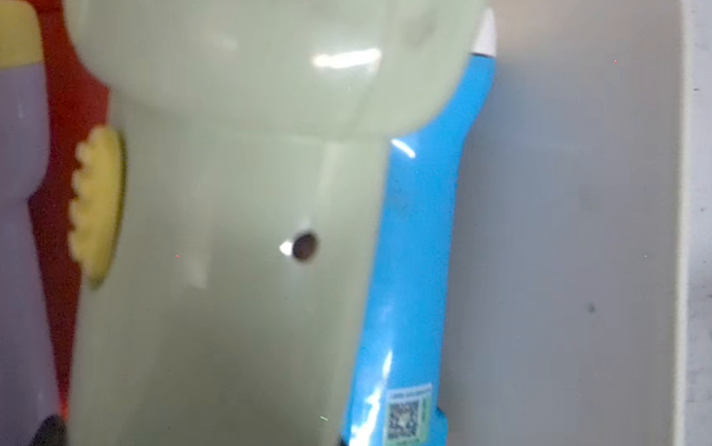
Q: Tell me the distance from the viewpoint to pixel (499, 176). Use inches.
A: about 6.2 inches
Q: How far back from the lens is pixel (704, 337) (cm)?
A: about 26.1 centimetres
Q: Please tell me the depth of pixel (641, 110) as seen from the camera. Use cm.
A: about 13.3 centimetres
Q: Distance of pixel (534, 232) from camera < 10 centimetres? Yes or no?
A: no
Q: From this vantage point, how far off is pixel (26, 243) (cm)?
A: about 9.0 centimetres
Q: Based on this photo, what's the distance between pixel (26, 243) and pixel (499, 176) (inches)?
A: about 4.6 inches
